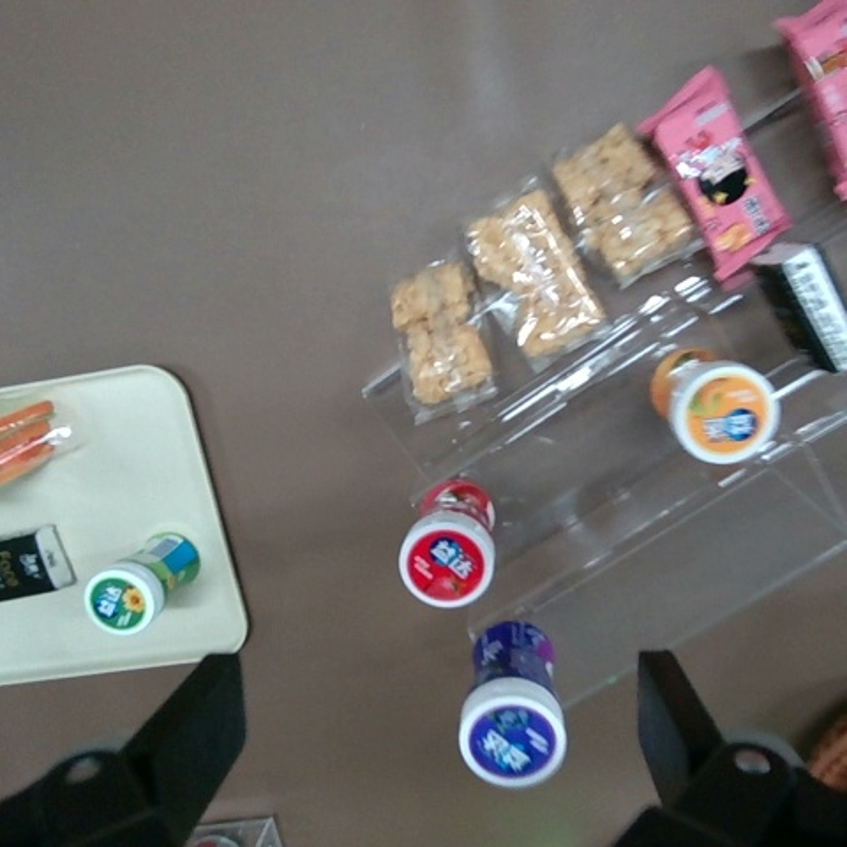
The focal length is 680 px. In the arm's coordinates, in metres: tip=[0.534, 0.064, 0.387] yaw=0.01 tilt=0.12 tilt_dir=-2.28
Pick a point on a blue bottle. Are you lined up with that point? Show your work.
Blue bottle: at (510, 713)
Going straight down, the gripper lands at: (518, 383)
Gap right in the image: about 0.004 m
Gap up in the image: about -0.132 m
Image right, in the arm's axes = (cos(yaw), sin(yaw)) = (cos(0.01), sin(0.01)) = (1.000, 0.010)
Image up, in the arm's axes = (-sin(yaw), cos(yaw)) = (-0.010, 1.000)
Move = gap right * image right + gap up * image up = 0.004 * (1.000, 0.010) + (-0.132) * (-0.010, 1.000) = (0.005, -0.132) m
New position = tip + move = (0.534, 0.064) + (0.005, -0.132) = (0.539, -0.068) m
Distance to move = sqrt(0.005^2 + (-0.132)^2) = 0.132 m
Lined up (within 0.02 m)? 0.132 >= 0.02, so no
